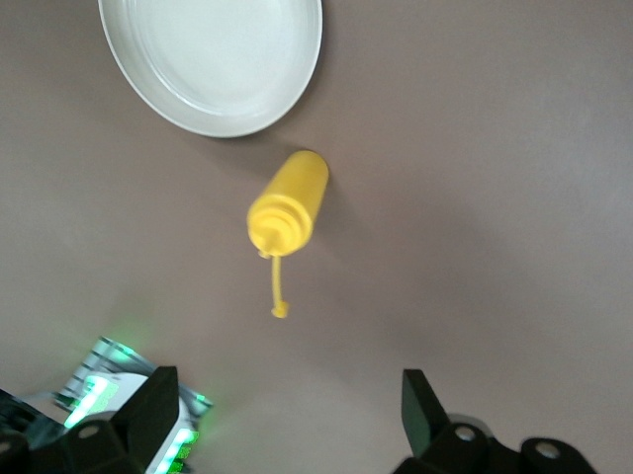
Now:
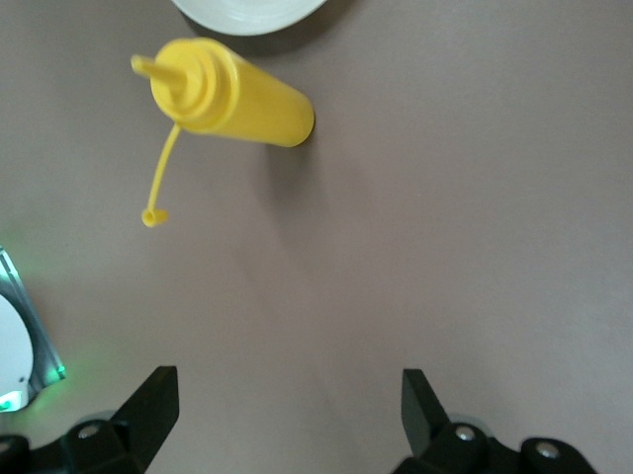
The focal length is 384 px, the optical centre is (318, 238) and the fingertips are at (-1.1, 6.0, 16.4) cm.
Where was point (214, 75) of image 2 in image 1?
[295, 223]
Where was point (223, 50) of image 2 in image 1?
[290, 199]
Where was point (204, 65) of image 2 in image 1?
[287, 220]
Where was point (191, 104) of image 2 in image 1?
[287, 245]
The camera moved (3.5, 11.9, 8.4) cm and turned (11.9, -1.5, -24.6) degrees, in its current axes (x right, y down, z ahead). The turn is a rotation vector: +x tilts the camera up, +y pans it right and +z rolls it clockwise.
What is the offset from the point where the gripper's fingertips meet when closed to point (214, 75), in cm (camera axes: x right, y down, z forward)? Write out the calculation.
Match in image 1: (295, 223)
Lens distortion: small
Without the rotation = (295, 223) rotated by (-11.9, 1.5, 24.6) degrees = (296, 295)
Disparity in y = 295 - 75 = 220 px
Pixels from centre = 295 - 238 = 57 px
Depth = (focal length * move down - pixels from centre * move ahead) / disparity = (384 * 11.9 - 57 * 8.4) / 220 = (4569.6 - 478.8) / 220 = 4090.8 / 220 = 18.6 cm
Right of the camera = (x - centre x) * depth / focal length = (214 - 318) * 18.6 / 384 = -5.0 cm
Down from the camera = (y - centre y) * depth / focal length = (75 - 238) * 18.6 / 384 = -7.9 cm
Offset = (right, down, depth) - fingertips = (-5.0, -7.9, 18.6) - (-1.1, 6.0, 16.4) = (-3.9, -13.9, 2.2) cm
Would closing now pinch that exact spot? no
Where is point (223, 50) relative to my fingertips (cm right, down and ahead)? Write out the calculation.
Match in image 1: (290, 199)
Lens distortion: small
Without the rotation = (290, 199) rotated by (-11.9, 1.5, 24.6) degrees = (302, 271)
Disparity in y = 271 - 50 = 221 px
Pixels from centre = 271 - 238 = 33 px
Depth = (focal length * move down - pixels from centre * move ahead) / disparity = (384 * 11.9 - 33 * 8.4) / 221 = (4569.6 - 277.2) / 221 = 4292.4 / 221 = 19.4 cm
Right of the camera = (x - centre x) * depth / focal length = (223 - 318) * 19.4 / 384 = -4.8 cm
Down from the camera = (y - centre y) * depth / focal length = (50 - 238) * 19.4 / 384 = -9.5 cm
Offset = (right, down, depth) - fingertips = (-4.8, -9.5, 19.4) - (-1.1, 6.0, 16.4) = (-3.7, -15.5, 3.0) cm
Would closing now pinch that exact spot? no
